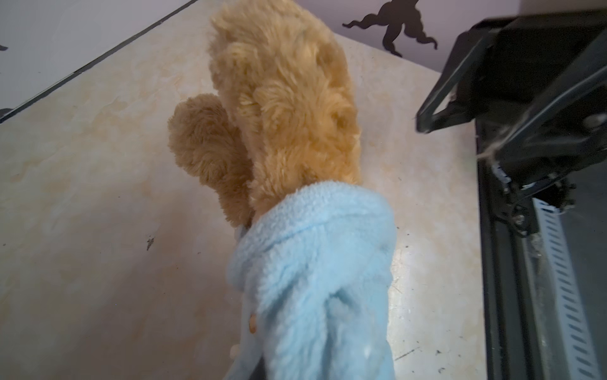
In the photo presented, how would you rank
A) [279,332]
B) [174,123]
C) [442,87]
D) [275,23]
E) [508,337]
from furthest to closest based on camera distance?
[508,337]
[442,87]
[174,123]
[275,23]
[279,332]

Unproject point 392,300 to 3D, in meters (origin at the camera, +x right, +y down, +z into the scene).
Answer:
(0.104, 0.136, 0.258)

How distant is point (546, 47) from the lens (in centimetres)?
13.5

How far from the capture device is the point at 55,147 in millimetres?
297

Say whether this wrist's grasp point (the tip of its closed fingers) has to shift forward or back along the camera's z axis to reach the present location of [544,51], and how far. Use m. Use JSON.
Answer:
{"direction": "forward", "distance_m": 0.043}

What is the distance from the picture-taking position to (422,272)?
28.0 centimetres

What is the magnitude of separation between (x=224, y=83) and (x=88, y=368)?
28.3 centimetres

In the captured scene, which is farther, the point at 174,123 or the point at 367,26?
the point at 367,26

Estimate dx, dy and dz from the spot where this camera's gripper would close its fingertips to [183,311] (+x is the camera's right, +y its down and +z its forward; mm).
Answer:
(-131, 79, 132)

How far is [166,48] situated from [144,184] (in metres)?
0.297

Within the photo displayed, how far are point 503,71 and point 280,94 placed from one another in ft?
0.592

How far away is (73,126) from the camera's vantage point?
0.316 metres

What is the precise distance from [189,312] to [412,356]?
0.810 ft

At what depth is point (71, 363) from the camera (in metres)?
0.197

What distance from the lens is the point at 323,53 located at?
93 mm

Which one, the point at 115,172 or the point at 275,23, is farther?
the point at 115,172

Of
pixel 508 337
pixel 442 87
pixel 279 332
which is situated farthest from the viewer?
pixel 508 337

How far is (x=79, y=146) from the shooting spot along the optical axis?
30.2cm

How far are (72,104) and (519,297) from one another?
704mm

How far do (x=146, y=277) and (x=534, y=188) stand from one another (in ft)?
1.829

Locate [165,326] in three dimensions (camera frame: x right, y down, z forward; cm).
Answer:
(-14.6, 14.0, 21.9)

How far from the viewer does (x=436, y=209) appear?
1.079 feet

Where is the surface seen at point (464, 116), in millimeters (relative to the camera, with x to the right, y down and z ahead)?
(134, -51, 180)

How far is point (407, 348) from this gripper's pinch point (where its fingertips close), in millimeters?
220

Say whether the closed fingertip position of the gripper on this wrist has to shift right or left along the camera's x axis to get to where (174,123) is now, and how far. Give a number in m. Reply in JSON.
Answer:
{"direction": "left", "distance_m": 0.069}

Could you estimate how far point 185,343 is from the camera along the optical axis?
0.703 ft

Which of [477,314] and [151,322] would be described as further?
[477,314]
